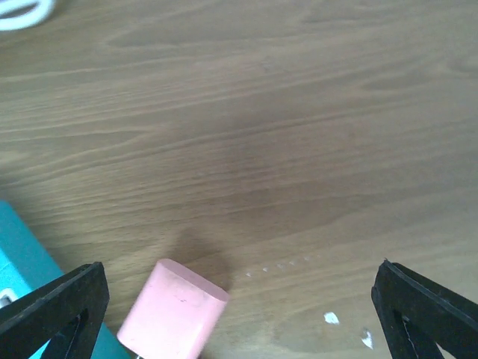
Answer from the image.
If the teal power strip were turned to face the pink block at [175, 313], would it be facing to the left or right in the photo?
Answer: right
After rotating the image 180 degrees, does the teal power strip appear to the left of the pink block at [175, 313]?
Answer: no
